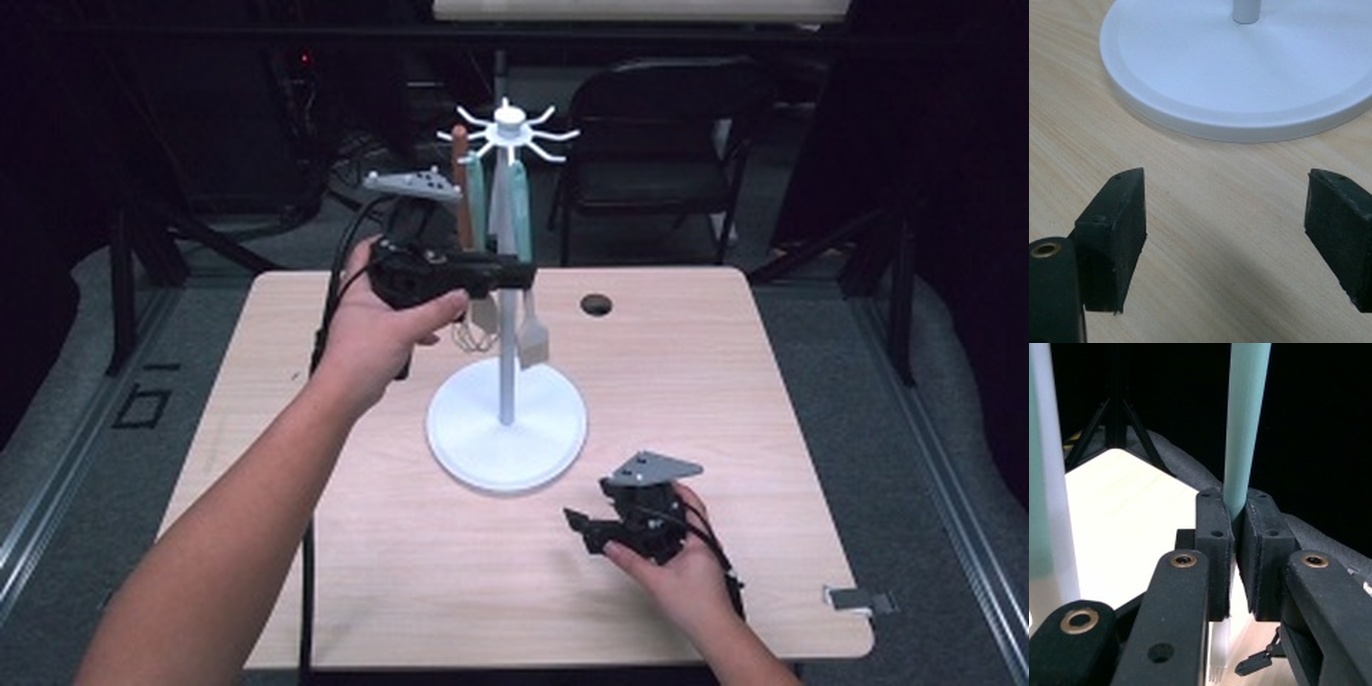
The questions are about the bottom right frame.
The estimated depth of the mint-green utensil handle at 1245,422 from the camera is 8.2 centimetres.
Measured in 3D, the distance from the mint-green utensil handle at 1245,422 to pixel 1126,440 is 177.6 centimetres.
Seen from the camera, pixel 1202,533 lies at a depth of 8.4 centimetres.
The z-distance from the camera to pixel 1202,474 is 162.7 centimetres.
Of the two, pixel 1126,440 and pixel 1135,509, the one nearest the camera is pixel 1135,509.
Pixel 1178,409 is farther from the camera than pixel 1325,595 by 145.8 centimetres.
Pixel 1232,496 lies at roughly 10.0 centimetres from the camera.
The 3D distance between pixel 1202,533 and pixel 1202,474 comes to 155.7 centimetres.
